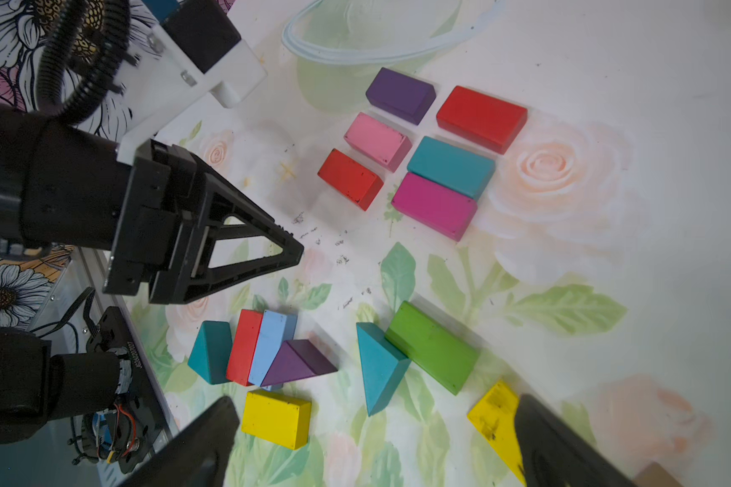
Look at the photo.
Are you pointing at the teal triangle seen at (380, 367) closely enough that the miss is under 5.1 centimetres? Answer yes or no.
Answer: No.
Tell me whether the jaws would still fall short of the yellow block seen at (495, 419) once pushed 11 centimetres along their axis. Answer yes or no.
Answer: No.
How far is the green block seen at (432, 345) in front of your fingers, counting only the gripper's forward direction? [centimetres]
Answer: 8
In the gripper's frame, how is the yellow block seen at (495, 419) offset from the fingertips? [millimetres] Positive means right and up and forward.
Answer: +70, -71, +44
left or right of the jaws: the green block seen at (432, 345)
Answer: right
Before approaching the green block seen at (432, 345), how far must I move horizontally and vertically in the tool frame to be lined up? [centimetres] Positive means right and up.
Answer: +4, -5
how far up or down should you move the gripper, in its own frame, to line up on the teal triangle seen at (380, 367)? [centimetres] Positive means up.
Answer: -6
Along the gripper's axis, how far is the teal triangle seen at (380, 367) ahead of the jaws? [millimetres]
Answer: 72
